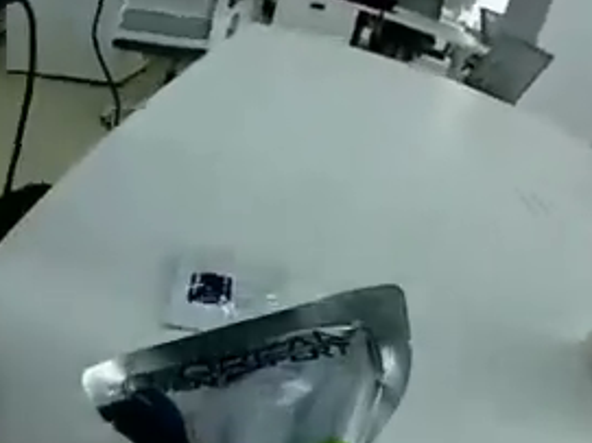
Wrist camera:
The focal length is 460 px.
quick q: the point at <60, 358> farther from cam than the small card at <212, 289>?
No.

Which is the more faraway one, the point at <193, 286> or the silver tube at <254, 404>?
The point at <193, 286>, I'd say.

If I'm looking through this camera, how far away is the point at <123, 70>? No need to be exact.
It's about 237 centimetres away.

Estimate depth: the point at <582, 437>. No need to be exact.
22 centimetres or so.

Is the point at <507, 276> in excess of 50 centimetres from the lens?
No.

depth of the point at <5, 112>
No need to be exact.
Looks like 190 centimetres.

